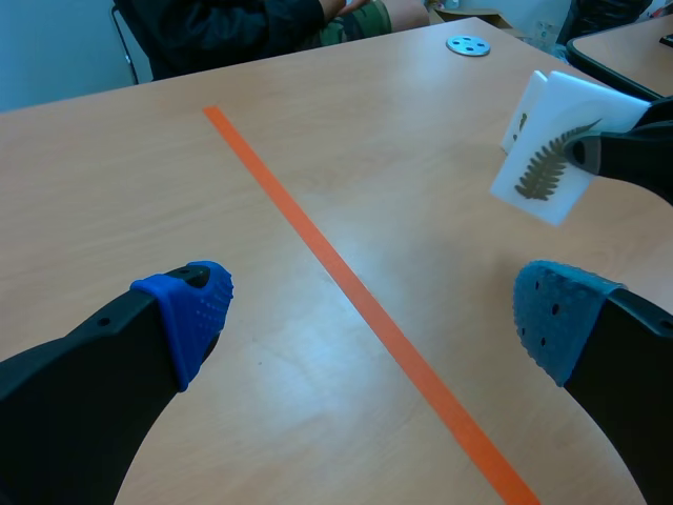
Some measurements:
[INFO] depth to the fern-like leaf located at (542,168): 31.0 cm
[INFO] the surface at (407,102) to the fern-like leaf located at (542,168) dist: 27.3 cm
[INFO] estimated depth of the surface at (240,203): 40.8 cm
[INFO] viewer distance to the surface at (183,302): 9.5 cm
